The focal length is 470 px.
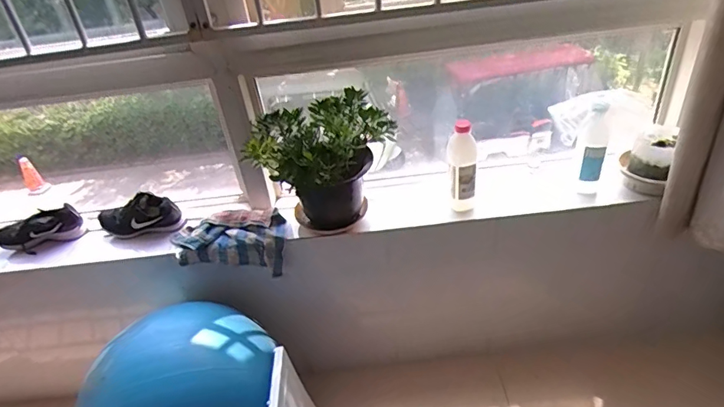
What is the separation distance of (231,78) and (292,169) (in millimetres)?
291

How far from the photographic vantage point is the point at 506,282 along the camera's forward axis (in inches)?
61.12

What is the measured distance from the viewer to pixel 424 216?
132.4 centimetres

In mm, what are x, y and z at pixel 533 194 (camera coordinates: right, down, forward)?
(470, -23, 1286)

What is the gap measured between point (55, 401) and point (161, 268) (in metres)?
0.853

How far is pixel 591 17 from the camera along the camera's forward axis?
45.34 inches

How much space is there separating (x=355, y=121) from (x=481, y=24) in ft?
1.252

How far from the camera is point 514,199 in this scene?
1291 mm

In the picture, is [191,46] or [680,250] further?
[680,250]

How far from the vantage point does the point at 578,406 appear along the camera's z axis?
1.379 metres

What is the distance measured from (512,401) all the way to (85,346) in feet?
5.474

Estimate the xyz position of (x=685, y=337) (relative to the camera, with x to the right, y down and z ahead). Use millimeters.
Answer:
(1031, 426, 1500)

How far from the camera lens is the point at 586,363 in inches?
58.48

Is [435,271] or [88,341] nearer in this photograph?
[435,271]

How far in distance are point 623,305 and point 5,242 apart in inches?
77.75

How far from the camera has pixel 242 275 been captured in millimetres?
1352

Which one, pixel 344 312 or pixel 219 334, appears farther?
pixel 344 312

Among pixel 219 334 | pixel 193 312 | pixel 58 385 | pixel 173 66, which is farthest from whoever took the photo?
pixel 58 385

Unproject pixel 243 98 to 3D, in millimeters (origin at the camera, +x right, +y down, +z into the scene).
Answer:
(-320, -285, 1274)

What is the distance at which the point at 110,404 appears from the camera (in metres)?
1.085

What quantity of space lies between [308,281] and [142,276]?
1.781ft

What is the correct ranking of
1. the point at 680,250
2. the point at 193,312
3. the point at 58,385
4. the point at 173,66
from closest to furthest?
the point at 173,66
the point at 193,312
the point at 680,250
the point at 58,385

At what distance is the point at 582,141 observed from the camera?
1.209m
